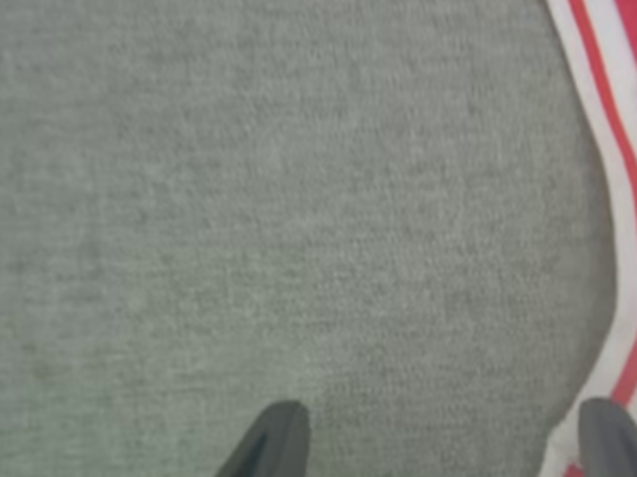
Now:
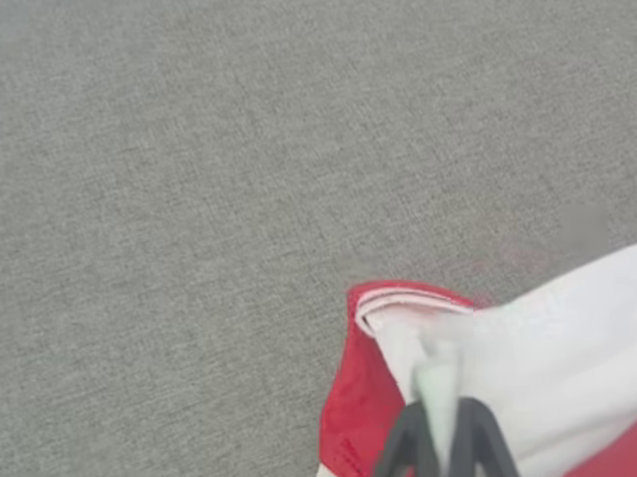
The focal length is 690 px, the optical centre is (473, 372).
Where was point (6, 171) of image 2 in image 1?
out of view
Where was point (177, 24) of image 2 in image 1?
out of view
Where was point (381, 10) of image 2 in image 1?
out of view
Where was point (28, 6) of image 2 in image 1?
out of view
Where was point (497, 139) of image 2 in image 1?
out of view
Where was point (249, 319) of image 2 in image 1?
out of view
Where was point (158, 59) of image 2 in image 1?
out of view
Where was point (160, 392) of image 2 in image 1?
out of view
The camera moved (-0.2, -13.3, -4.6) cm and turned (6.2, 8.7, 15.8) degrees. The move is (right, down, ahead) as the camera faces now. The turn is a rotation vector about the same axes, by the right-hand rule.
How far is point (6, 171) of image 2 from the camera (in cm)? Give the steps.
Same point in image 1: out of view, so can't triangulate
Depth ≈ 25.2 cm
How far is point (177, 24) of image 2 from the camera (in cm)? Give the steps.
Same point in image 1: out of view, so can't triangulate
Depth ≈ 29.9 cm
